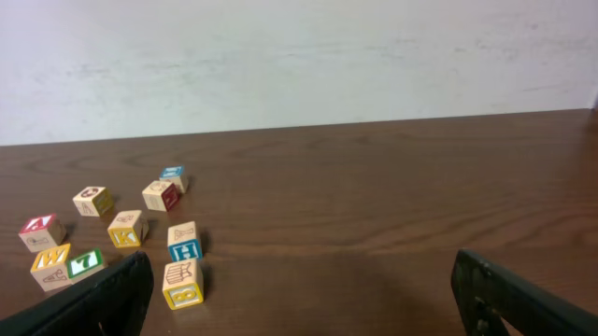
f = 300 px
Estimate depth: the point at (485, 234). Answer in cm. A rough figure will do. About 33 centimeters.
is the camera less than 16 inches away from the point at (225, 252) Yep.
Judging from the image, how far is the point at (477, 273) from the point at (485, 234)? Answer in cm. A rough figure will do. About 29 centimeters.
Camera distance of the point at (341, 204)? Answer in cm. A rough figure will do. About 39 centimeters.
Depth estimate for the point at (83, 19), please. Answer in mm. About 508 millimeters.
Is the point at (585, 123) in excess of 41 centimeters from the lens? Yep.
